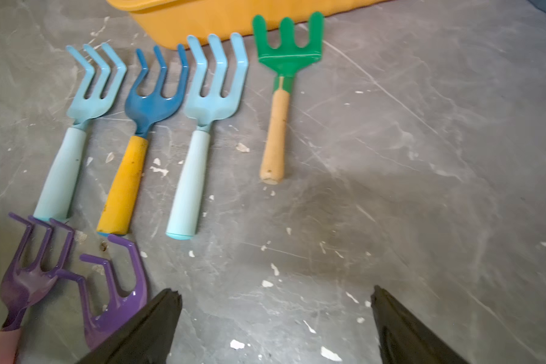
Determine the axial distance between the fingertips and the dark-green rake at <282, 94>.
16.2cm
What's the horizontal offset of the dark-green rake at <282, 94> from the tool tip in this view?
right: 1.3cm
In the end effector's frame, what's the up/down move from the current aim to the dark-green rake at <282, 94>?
up: 7.0cm
